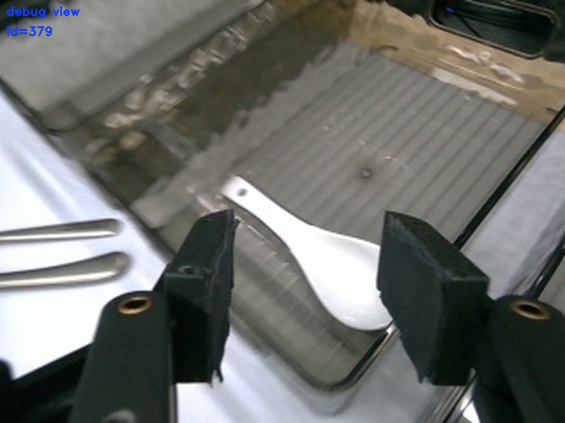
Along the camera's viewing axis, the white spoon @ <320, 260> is 21 cm out.
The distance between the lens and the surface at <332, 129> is 28 cm.
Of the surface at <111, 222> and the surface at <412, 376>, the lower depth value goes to the surface at <412, 376>.
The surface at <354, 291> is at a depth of 19 cm.
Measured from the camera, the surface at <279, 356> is 12 cm away.
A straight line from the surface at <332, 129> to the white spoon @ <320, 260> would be 11 cm long.
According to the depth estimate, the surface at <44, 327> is 22 cm from the camera.
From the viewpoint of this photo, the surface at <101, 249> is 24 cm away.
